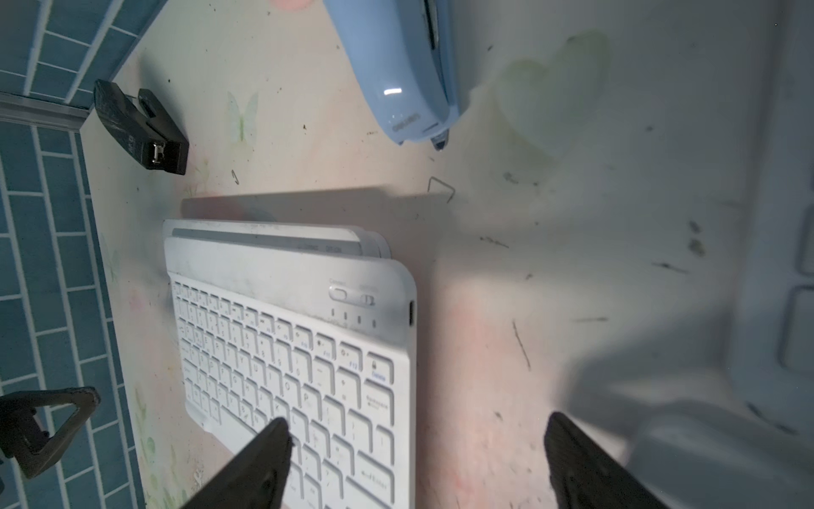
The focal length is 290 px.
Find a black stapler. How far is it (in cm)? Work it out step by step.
Location: (148, 135)
Endpoints: (107, 81), (177, 174)
Apparent span = sqrt((177 - 107)^2 + (174 - 81)^2) = 116 px
Real span: about 10.1 cm
Distance from the camera = focal length * real span / apparent span = 290 * 10.1 / 116 = 25.2 cm
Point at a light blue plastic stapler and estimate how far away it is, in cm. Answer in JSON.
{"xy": [394, 34], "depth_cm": 8.6}
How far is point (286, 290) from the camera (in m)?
0.149
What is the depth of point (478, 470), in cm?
12.5
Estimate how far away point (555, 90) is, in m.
0.093
